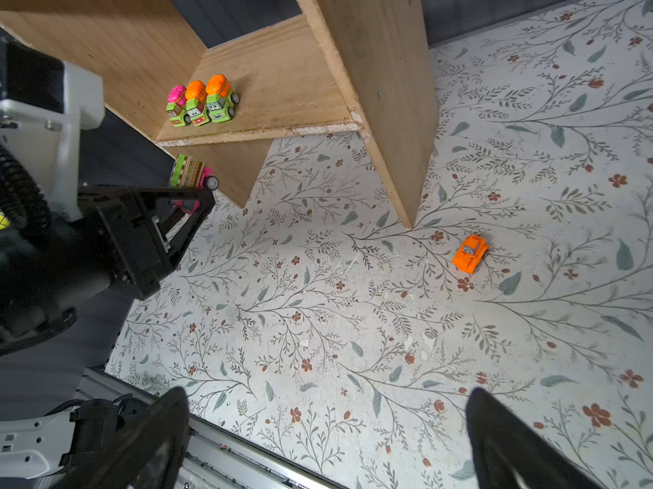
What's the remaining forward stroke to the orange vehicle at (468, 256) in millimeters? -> Something like 246 millimeters.
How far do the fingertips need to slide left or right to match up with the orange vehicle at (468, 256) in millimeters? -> 182 millimeters to the right or so.
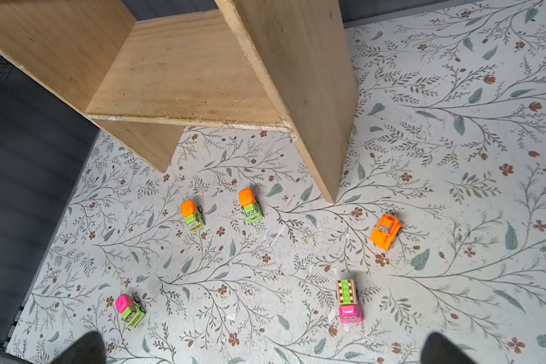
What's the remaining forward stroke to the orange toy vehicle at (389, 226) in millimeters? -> Something like 296 millimeters.
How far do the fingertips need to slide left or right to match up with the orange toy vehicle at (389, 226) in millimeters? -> 178 millimeters to the right or so.
